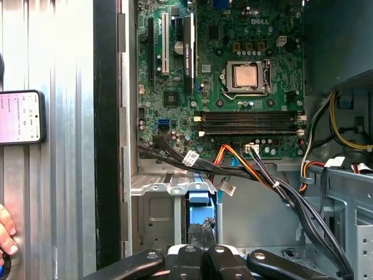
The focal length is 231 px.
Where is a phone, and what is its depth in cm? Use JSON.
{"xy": [20, 116], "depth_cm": 33.5}
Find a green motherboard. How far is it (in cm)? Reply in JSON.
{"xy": [221, 70], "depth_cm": 33.7}
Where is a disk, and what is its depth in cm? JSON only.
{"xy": [199, 205], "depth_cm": 19.9}
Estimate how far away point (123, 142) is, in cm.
18.3
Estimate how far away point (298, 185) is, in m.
0.349
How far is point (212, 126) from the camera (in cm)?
32.6
